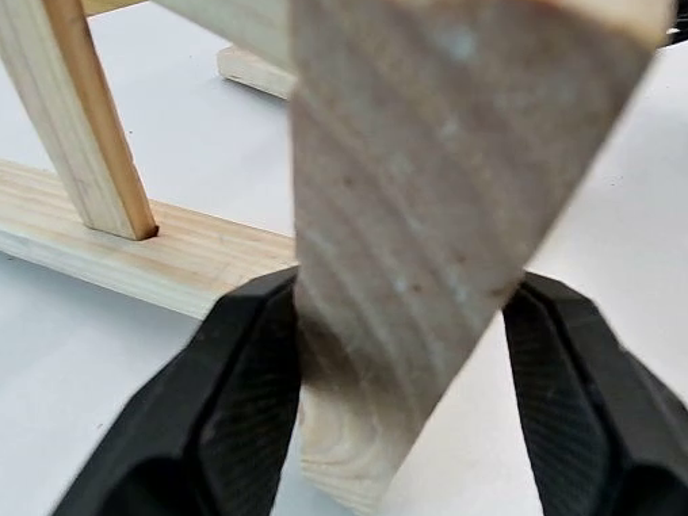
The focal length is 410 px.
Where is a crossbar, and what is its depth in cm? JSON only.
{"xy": [72, 113], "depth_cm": 12.6}
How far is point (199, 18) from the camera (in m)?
0.076
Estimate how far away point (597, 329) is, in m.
0.065
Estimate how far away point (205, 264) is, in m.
0.156
